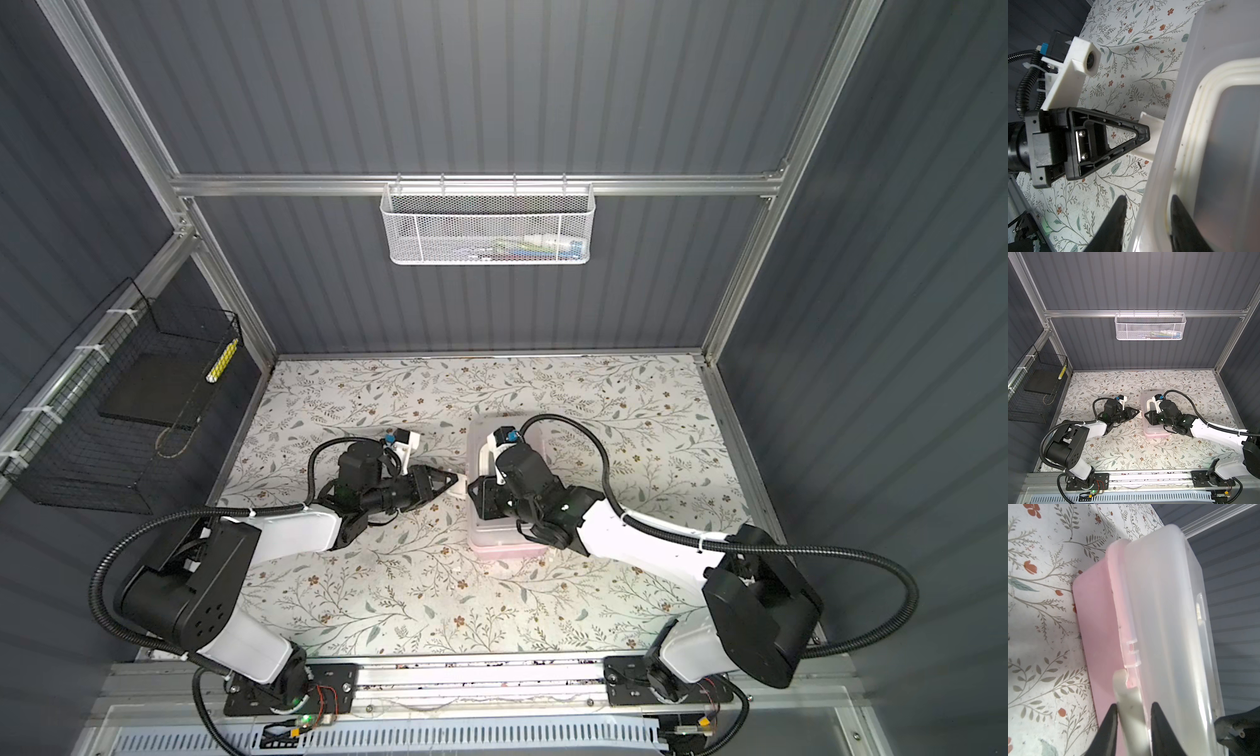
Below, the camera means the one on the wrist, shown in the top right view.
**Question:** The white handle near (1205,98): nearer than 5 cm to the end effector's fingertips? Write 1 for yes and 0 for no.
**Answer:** 0

